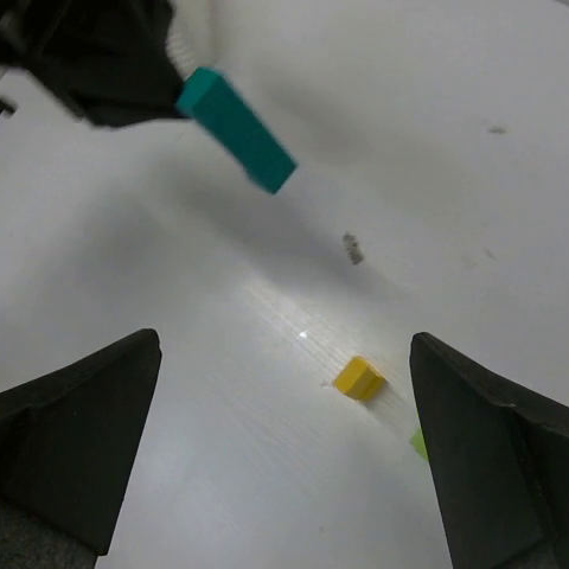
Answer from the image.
L/R offset from the fingertips to the yellow block = right: 1.9 inches
the small dark scrap at 350,240 horizontal side vs hand = right
depth at the small dark scrap at 350,240 = 16.6 inches
fingers to the yellow block forward along the gripper's axis = 3.4 inches
